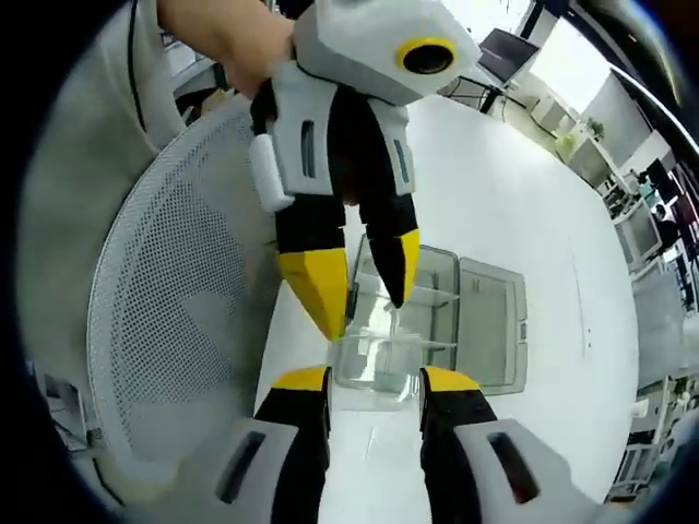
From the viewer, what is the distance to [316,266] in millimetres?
85

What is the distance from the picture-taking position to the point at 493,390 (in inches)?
8.39

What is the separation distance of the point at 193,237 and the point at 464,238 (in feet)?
1.177

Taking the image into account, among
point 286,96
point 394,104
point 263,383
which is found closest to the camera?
point 286,96

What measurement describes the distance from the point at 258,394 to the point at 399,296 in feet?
0.634

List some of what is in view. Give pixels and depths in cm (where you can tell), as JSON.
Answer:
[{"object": "fixture", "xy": [428, 293], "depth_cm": 24.1}, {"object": "divider", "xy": [375, 364]}]

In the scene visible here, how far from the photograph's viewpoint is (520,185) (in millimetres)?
442

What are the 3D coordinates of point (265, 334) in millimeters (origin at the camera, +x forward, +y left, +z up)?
(241, 118, -81)

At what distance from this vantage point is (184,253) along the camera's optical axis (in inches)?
6.81

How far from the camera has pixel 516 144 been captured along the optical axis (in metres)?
0.545

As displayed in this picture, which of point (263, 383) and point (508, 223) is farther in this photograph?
point (508, 223)

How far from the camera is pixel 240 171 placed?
8.73 inches

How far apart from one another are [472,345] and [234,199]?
0.333 metres

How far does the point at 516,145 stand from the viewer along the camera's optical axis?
1.773 ft

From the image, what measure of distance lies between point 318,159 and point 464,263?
237mm

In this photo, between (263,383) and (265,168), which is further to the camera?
(263,383)

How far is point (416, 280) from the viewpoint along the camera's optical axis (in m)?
0.289

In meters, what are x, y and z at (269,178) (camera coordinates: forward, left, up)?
(0.070, 0.033, 0.030)
